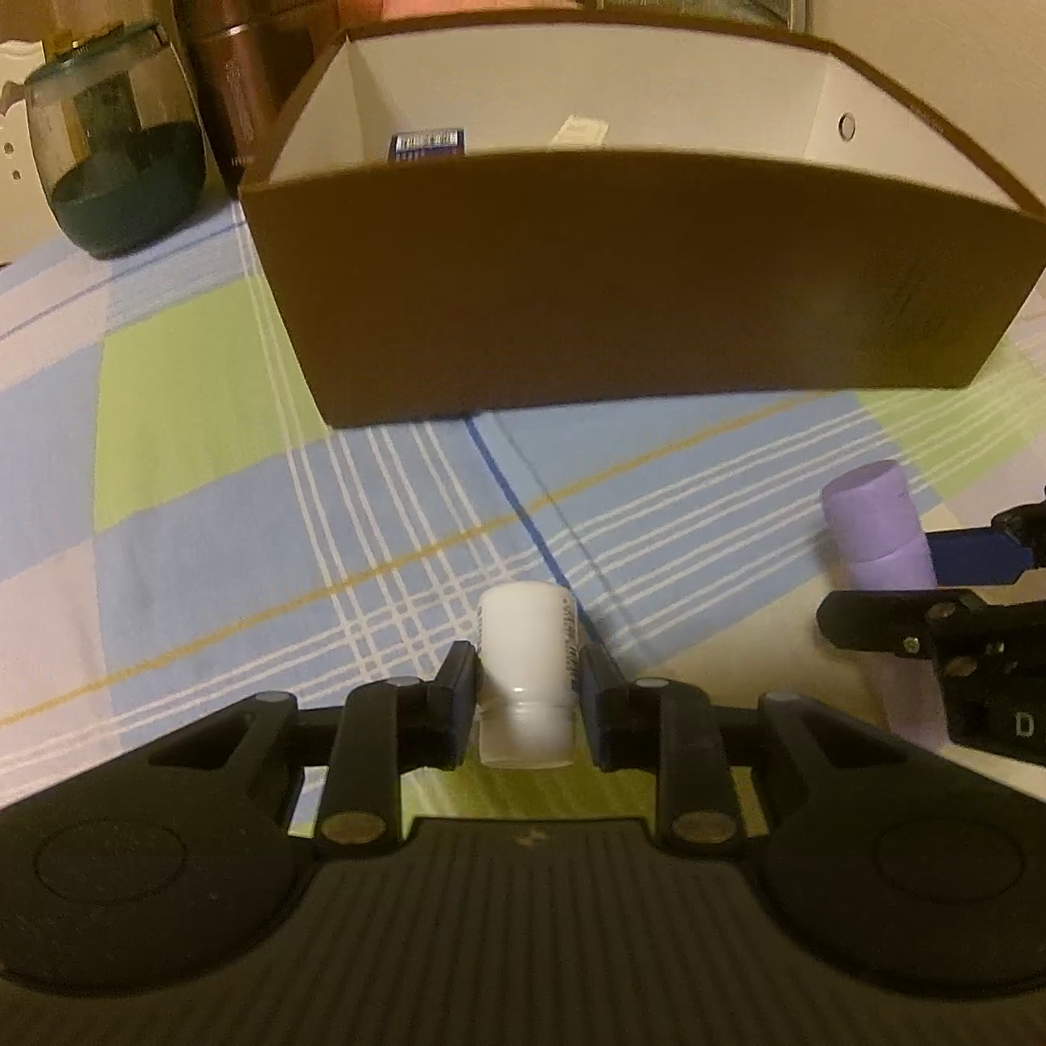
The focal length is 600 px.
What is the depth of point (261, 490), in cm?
23.1
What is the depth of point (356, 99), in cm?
31.5
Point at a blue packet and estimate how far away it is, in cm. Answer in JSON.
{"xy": [428, 142], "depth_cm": 26.2}
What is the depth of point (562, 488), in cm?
23.4
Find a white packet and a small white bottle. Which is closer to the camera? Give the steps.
White packet: at (581, 131), depth ≈ 31.1 cm
Small white bottle: at (524, 652), depth ≈ 14.4 cm
Compare the depths: 14.4 < 31.1
Closer to the camera: small white bottle
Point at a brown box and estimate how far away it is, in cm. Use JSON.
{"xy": [627, 306], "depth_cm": 20.8}
